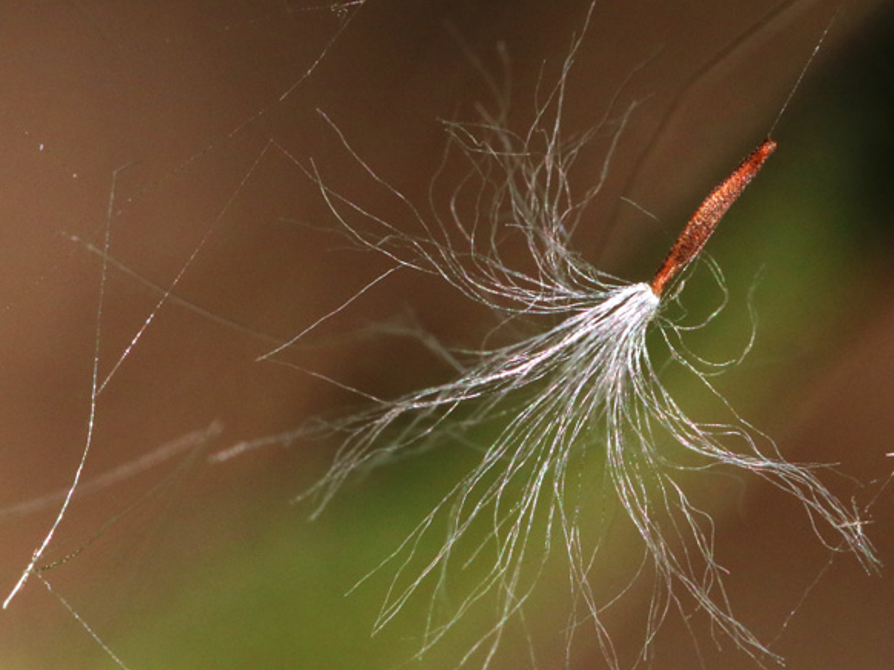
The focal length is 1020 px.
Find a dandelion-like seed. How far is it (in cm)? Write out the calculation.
Pixel: (559, 406)
Endpoints: (467, 129), (642, 660)
Apparent size = √((642 − 467)² + (660 − 129)²) = 559 px
True size ≈ 2.1 cm
Depth = focal length × true size / apparent size = 1020 × 2.1 / 559 = 3.8 cm
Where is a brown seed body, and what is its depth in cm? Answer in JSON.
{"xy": [708, 217], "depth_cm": 3.6}
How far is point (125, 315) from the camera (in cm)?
3.8
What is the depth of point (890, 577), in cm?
3.9
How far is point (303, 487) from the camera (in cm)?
3.9
